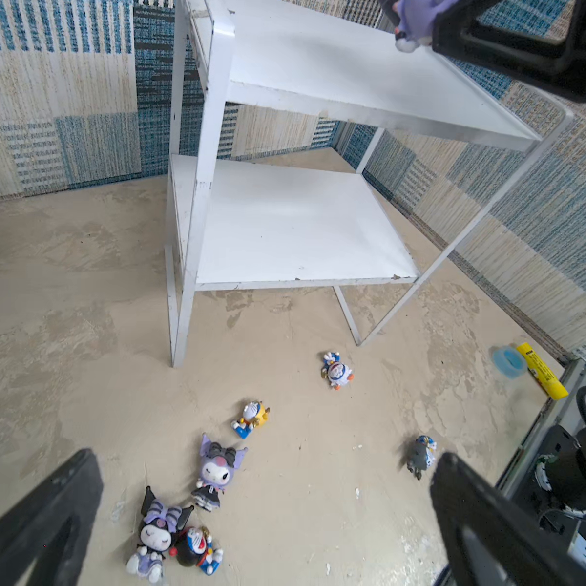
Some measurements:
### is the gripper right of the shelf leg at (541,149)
No.

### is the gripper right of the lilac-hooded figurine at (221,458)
Yes.

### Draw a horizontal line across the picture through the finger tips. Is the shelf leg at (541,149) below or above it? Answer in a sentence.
The shelf leg at (541,149) appears above the finger tips in the picture.

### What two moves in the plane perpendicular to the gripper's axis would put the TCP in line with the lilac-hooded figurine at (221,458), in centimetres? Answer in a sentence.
To center the lilac-hooded figurine at (221,458) on the tool axis, the gripper moves 5.2 centimeters to the left and 22.6 centimeters down.

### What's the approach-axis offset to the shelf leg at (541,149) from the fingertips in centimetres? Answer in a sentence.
Along the gripper's pointing direction, the shelf leg at (541,149) lies ahead of the fingertips by 23.6 centimeters.

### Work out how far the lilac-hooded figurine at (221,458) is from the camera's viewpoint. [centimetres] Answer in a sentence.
The z-distance from the camera to the lilac-hooded figurine at (221,458) is 35.0 centimeters.

